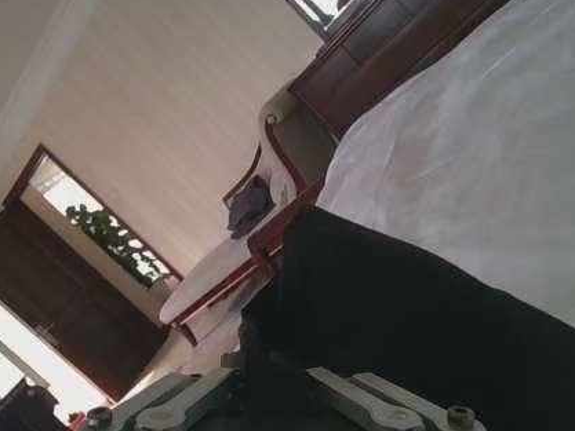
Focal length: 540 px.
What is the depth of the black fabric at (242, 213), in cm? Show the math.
Actual size ≈ 39.1 cm
Opposite edges: (228, 228), (268, 188)
Size in pixels = √((268 − 228)² + (228 − 188)²) = 57 px
Distance from the camera = focal length × actual size ÷ size in pixels = 540 × 39.1 ÷ 57 = 370.4 cm
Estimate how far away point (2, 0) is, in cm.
323.9
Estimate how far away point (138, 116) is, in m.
4.178
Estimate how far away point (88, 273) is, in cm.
521.7
